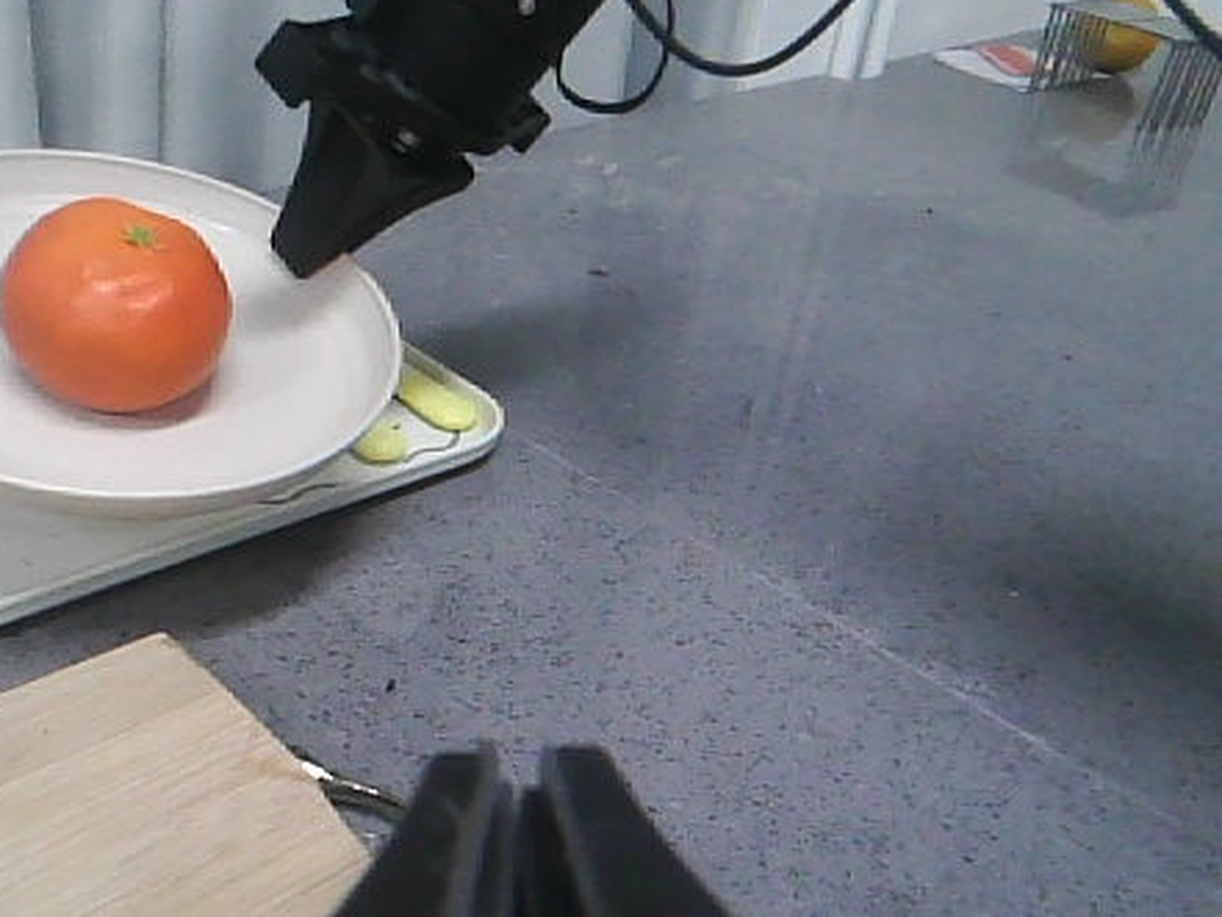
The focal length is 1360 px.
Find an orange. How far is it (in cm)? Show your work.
Position in the image: (114, 292)
Edge pixels: (81, 403), (145, 209)
Apparent size = √((145 − 81)² + (403 − 209)²) = 204 px
Physical size ≈ 6.8 cm
Distance from the camera = focal length × physical size / apparent size = 1360 × 6.8 / 204 = 45.3 cm
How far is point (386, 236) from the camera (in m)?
0.768
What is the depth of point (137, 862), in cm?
35.0
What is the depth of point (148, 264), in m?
0.439
